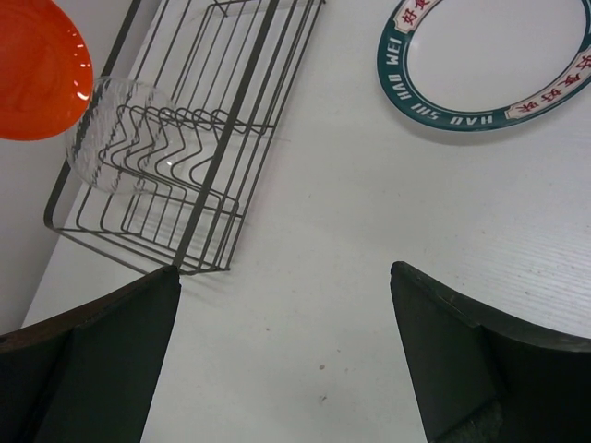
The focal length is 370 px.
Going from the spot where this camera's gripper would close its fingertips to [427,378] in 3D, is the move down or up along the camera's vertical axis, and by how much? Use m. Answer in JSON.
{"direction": "down", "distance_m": 0.027}

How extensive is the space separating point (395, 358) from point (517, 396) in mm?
265

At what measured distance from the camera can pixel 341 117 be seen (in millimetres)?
402

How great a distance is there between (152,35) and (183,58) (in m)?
0.106

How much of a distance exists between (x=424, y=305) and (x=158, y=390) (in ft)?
1.362

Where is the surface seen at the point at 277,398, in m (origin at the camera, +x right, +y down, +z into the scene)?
(-0.019, 0.169, 0.353)

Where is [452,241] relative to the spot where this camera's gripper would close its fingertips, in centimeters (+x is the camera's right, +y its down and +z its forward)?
(13.9, -0.4, 16.4)

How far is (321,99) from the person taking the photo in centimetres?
42.2

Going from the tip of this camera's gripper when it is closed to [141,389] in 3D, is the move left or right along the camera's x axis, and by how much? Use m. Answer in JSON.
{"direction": "left", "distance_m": 0.043}

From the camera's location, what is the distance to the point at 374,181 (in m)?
0.363

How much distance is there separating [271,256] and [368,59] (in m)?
0.243

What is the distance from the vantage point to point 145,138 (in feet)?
1.662

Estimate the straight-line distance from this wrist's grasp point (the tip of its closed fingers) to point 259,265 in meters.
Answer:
0.258

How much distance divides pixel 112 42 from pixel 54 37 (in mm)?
339

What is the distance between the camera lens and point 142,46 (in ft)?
2.154

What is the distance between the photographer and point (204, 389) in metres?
0.396

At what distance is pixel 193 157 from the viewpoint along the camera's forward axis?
0.503 m

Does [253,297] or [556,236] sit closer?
[556,236]

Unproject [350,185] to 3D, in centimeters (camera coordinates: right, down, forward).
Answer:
(5.4, -3.9, 37.5)

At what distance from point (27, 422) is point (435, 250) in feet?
0.997

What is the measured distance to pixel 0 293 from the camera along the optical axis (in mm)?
613

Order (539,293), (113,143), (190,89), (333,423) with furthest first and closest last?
(190,89), (113,143), (333,423), (539,293)

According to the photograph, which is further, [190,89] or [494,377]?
[190,89]

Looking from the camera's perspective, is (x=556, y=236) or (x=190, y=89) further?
(x=190, y=89)

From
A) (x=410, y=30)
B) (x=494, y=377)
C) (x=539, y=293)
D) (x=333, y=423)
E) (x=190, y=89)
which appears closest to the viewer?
(x=494, y=377)

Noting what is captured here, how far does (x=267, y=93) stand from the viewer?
466 millimetres

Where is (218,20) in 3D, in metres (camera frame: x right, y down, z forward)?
(-0.122, -0.315, 0.559)
